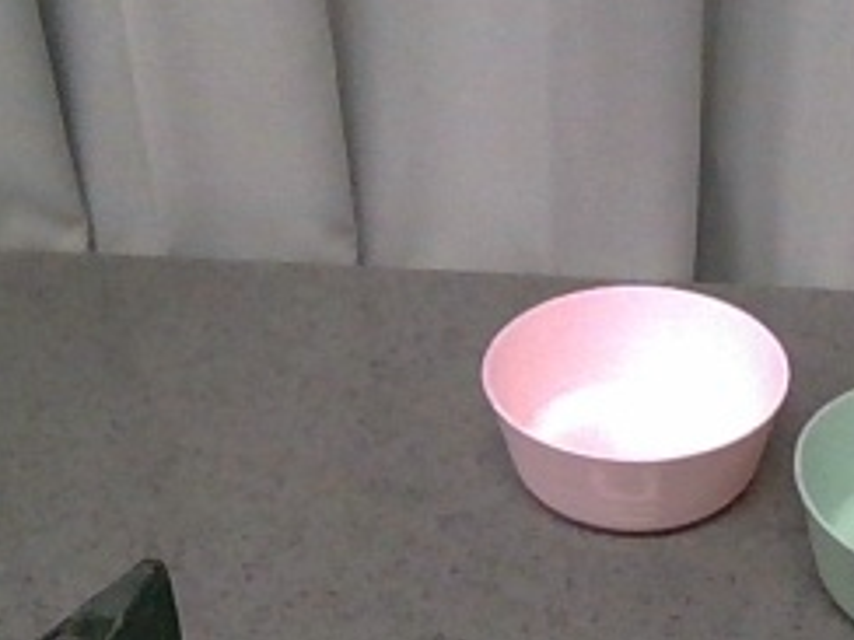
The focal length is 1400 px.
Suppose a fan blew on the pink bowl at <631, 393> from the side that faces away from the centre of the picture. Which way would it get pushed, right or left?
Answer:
left
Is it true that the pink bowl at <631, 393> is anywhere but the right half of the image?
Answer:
no
